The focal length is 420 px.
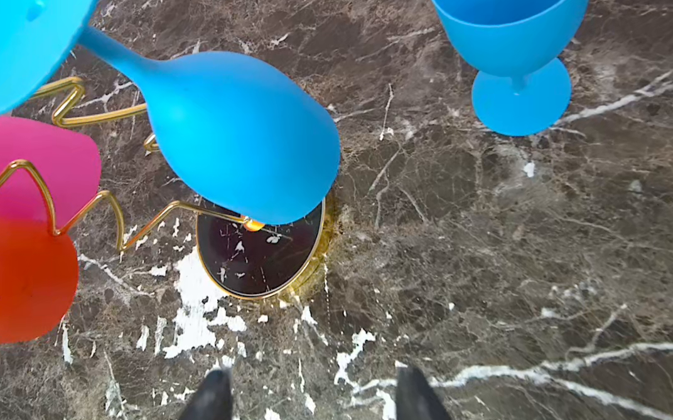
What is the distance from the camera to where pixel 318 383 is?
1.266ft

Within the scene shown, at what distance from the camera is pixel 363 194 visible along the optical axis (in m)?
0.40

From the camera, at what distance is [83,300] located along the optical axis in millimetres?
527

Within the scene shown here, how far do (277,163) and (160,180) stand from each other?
35.9 centimetres

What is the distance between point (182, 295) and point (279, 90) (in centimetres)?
32.7

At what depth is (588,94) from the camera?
33.7cm

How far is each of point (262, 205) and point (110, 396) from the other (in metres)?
0.38

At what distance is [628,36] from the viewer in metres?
0.33

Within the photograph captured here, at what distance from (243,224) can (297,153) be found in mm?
224

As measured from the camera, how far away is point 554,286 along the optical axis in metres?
0.33

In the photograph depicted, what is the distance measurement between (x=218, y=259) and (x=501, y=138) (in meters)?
0.29

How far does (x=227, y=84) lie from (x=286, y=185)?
0.198 feet

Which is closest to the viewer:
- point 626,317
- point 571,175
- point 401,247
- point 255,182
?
point 255,182

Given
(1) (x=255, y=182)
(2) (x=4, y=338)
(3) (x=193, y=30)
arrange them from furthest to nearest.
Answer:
(3) (x=193, y=30) → (2) (x=4, y=338) → (1) (x=255, y=182)

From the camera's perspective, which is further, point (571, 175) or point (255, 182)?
point (571, 175)

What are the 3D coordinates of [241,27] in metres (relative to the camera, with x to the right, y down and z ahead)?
(-0.122, -0.219, 0.508)

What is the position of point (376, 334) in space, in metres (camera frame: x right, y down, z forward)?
(0.032, 0.095, 0.373)

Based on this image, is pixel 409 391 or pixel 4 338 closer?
pixel 409 391

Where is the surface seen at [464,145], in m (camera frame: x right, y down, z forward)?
(0.110, -0.054, 0.369)

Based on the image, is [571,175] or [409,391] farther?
[571,175]

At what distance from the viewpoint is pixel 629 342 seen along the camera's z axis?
30.5 cm

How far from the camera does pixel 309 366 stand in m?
0.39

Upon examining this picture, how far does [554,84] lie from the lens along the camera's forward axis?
0.34 meters
